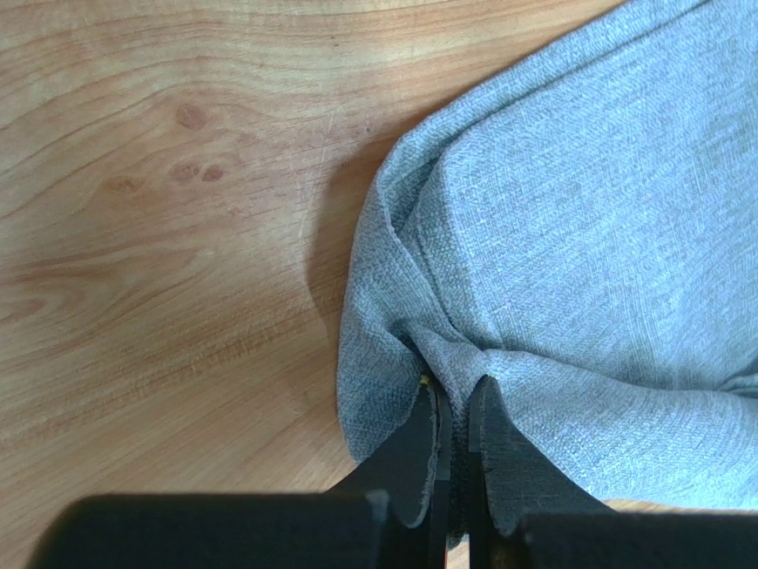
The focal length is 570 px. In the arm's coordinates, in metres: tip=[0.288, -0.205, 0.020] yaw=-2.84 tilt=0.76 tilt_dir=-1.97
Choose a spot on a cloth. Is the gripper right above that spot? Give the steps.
Cloth: at (593, 247)
Going straight down, the gripper lands at: (432, 370)
Gap right in the picture ~ 0.058 m
Gap up in the picture ~ 0.031 m
Picture right, in the arm's axes = (cos(yaw), sin(yaw)) = (cos(-2.84), sin(-2.84)) = (-0.955, -0.297)
Picture up, in the arm's axes = (-sin(yaw), cos(yaw)) = (0.297, -0.955)
Move = gap right * picture right + gap up * picture up = 0.058 * (-0.955, -0.297) + 0.031 * (0.297, -0.955) = (-0.046, -0.047) m
Target = tip + move = (0.288, -0.205) + (-0.046, -0.047) = (0.242, -0.252) m
Distance to move = sqrt((-0.046)**2 + (-0.047)**2) = 0.066 m
Lined up (within 0.02 m)? 0.066 >= 0.02, so no
